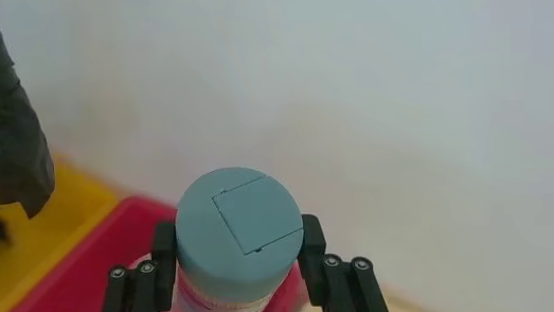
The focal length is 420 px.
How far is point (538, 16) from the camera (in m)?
0.217
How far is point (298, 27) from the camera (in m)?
0.279
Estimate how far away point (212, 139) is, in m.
0.355
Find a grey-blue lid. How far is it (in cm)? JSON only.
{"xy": [237, 218], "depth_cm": 15.1}
